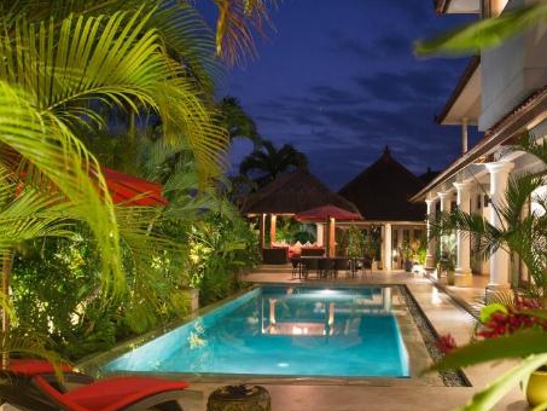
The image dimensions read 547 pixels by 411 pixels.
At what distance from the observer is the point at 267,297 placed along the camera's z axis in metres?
16.2

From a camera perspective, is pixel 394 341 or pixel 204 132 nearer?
pixel 204 132

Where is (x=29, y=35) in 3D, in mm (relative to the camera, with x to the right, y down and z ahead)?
(-826, -586, 2316)

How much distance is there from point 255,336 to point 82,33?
922 centimetres

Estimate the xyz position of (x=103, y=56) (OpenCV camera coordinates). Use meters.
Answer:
(-0.61, -0.55, 2.43)

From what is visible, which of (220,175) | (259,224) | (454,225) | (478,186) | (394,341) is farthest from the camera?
(259,224)

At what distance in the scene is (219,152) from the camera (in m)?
3.41

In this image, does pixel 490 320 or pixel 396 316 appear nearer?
pixel 490 320

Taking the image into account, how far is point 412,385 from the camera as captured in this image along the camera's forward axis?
19.7 ft

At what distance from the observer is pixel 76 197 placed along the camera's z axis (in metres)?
1.66

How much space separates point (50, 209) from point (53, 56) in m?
0.56

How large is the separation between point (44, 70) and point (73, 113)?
1.61 feet

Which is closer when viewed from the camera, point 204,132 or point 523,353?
point 523,353

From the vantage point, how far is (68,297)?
812 centimetres

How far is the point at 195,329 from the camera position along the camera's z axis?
11.3m

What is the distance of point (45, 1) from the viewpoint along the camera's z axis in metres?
2.70

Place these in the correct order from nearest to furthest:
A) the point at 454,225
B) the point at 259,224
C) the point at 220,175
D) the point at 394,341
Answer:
the point at 220,175 < the point at 454,225 < the point at 394,341 < the point at 259,224

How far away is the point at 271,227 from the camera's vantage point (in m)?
30.2

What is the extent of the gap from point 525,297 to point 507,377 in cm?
468

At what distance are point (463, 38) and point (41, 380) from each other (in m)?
4.20

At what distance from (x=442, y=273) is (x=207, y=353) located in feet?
31.2

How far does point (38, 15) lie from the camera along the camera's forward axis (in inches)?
105

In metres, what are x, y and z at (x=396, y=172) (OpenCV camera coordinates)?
(6.52, -1.71, 31.63)
